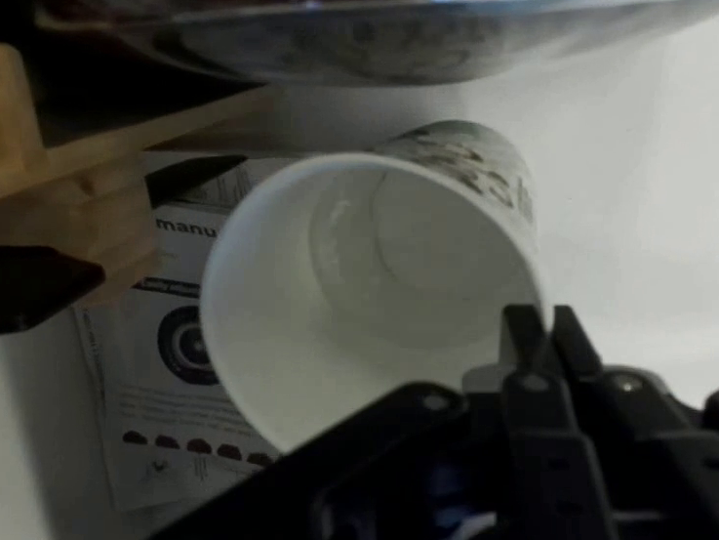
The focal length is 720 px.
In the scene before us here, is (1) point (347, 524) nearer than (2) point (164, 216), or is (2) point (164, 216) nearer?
(1) point (347, 524)

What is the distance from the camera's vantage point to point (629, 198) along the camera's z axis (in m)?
0.288

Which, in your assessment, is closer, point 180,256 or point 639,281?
point 639,281

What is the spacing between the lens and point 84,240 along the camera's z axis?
204 millimetres

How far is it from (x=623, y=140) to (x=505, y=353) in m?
0.167

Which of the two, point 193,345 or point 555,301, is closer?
point 555,301

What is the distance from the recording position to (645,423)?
110 millimetres

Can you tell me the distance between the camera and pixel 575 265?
0.304 meters

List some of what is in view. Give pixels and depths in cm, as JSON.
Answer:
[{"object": "coffee cup", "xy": [361, 287], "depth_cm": 25.5}]

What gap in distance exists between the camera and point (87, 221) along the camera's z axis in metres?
0.204

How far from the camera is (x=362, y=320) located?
0.804 ft

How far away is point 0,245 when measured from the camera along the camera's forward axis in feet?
0.698

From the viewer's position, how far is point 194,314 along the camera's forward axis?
14.00 inches

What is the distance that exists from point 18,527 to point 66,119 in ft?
0.727

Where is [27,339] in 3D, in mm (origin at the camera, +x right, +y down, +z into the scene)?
(-152, 32, 341)

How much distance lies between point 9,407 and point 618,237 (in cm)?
27.9

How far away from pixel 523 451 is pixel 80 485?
0.341 m

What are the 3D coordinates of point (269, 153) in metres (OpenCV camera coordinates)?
(-0.039, -0.051, 0.320)
